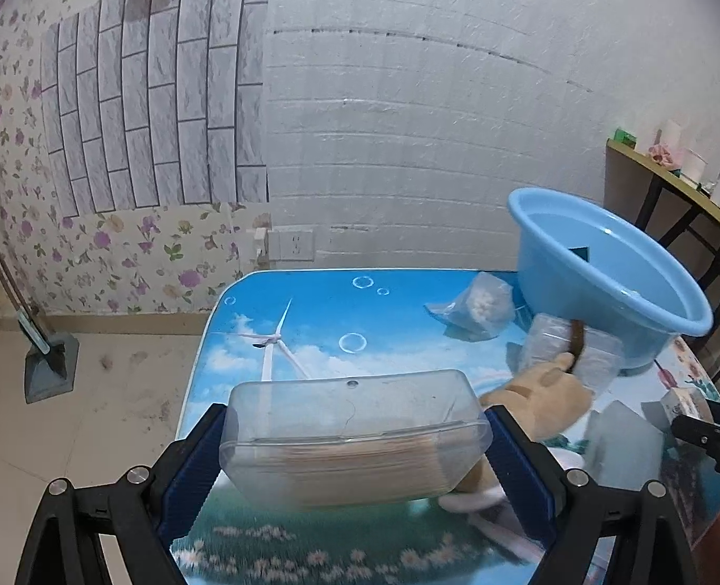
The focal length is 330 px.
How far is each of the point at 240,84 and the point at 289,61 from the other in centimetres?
11.3

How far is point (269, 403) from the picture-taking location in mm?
100

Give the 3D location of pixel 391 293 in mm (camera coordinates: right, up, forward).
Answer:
(30, -1, 306)

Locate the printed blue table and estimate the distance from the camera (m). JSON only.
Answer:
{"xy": [301, 313], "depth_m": 0.275}

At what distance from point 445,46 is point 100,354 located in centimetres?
134.5

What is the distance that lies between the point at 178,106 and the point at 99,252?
20.27 inches

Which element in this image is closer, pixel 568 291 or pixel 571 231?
pixel 568 291

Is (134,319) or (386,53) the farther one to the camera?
(134,319)

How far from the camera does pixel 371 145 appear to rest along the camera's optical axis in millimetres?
667

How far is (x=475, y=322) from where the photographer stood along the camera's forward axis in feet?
0.769

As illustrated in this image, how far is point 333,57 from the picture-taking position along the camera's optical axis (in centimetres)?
53.3

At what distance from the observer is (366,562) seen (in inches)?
4.83

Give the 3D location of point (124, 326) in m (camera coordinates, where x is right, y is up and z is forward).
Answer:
(-0.821, -0.102, 0.906)

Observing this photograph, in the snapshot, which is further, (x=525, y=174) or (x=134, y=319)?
(x=134, y=319)

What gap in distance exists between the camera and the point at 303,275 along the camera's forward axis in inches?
12.64

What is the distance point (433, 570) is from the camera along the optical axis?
118 millimetres

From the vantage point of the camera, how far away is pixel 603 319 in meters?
0.201

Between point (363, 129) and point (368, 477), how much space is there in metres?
0.687
